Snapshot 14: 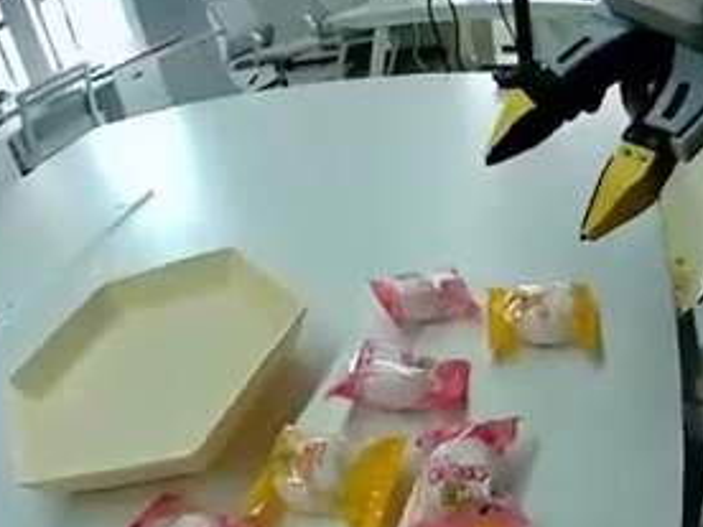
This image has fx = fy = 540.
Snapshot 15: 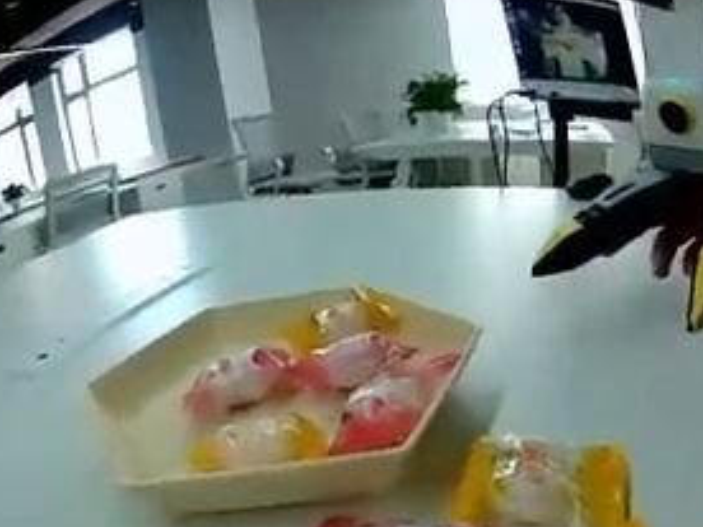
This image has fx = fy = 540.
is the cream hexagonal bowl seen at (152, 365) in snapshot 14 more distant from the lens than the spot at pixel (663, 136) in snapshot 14 Yep.
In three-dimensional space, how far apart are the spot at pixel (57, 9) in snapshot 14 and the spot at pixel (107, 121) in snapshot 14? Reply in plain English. 302.0 cm or so.
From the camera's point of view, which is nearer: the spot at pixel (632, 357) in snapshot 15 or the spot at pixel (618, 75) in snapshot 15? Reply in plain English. The spot at pixel (632, 357) in snapshot 15 is closer.
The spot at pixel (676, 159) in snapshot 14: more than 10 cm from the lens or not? Yep.
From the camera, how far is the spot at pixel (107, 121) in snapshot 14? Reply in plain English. Estimated at 254.6 cm.
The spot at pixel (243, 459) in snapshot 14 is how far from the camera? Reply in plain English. The spot at pixel (243, 459) in snapshot 14 sits about 26.0 cm away.
